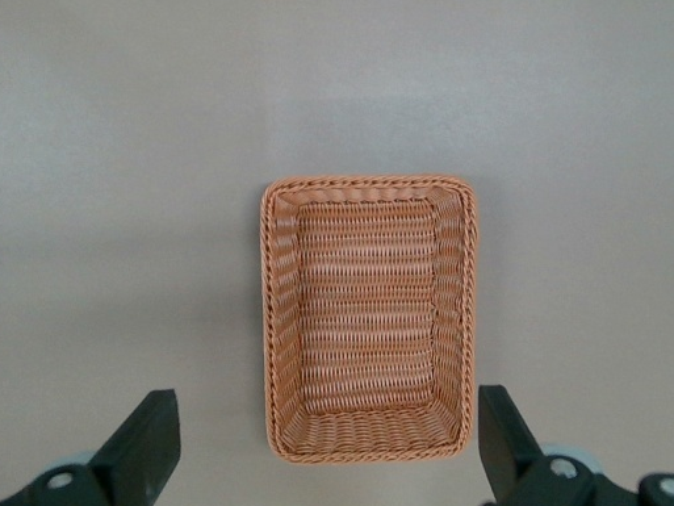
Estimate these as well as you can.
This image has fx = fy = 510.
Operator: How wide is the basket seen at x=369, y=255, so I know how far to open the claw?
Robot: 9.5 inches.
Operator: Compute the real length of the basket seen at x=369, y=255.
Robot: 13.4 inches.
